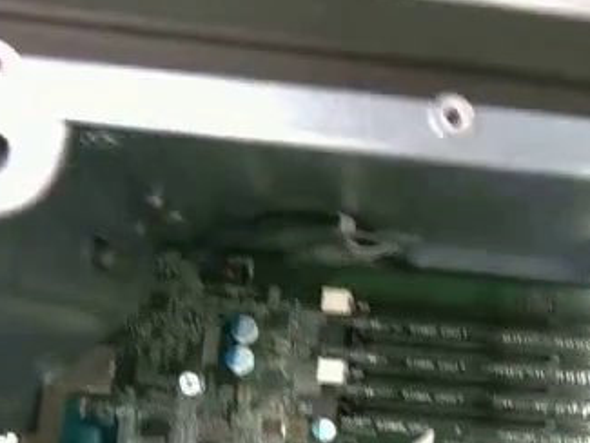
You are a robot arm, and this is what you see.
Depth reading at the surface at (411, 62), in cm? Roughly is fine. 8
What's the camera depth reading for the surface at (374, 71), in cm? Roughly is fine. 8
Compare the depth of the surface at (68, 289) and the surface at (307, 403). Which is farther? surface at (307, 403)
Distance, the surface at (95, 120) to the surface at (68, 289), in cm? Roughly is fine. 6
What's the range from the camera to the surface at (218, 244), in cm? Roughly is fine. 22
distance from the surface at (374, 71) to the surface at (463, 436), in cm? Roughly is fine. 16
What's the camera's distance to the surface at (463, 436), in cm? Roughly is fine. 22
